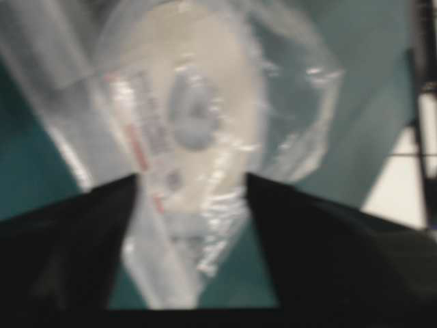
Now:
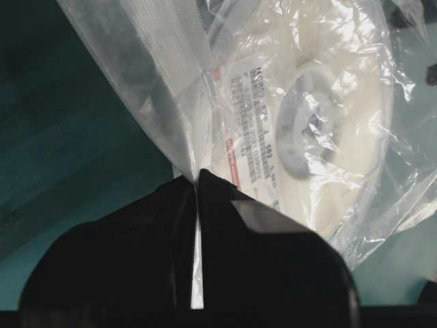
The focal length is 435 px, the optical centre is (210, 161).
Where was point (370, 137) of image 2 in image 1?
[248, 120]
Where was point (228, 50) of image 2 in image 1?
[125, 53]
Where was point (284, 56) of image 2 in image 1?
[169, 58]
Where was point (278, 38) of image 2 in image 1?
[163, 46]
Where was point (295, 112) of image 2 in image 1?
[183, 99]
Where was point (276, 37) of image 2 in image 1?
[161, 45]
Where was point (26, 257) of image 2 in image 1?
out of view
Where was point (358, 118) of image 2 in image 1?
[236, 106]
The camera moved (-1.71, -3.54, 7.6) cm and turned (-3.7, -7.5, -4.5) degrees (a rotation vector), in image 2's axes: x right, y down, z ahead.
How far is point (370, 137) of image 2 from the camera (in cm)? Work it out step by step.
Match in image 1: (248, 120)
Lens distortion: small
With the camera's turn undone = (248, 120) rotated by (3.7, 7.5, 4.5) degrees = (311, 96)
Shift in x = 311 − 370 = -59 px
Pixels from centre = 311 − 210 = 101 px
Depth = (focal length × move right − pixels from centre × move ahead) / shift = (435 × (-1.71) − 101 × 7.6) / (-59) = (-743.85 − 767.6) / (-59) = -1511.45 / (-59) = 25.6 cm
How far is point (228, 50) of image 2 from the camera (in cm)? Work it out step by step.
Match in image 1: (125, 53)
Lens distortion: small
With the camera's turn undone = (125, 53) rotated by (3.7, 7.5, 4.5) degrees = (192, 20)
Shift in x = 192 − 228 = -36 px
Pixels from centre = 192 − 210 = -18 px
Depth = (focal length × move right − pixels from centre × move ahead) / shift = (435 × (-1.71) − (-18) × 7.6) / (-36) = (-743.85 − (-136.8)) / (-36) = -607.05 / (-36) = 16.9 cm
